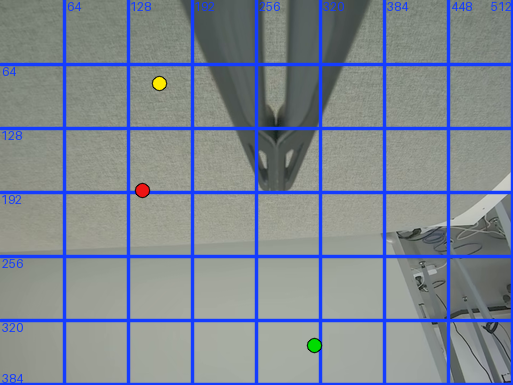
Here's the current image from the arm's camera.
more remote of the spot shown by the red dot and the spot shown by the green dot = the spot shown by the green dot
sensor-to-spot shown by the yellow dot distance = 23.6 centimetres
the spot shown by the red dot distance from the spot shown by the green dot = 48.1 centimetres
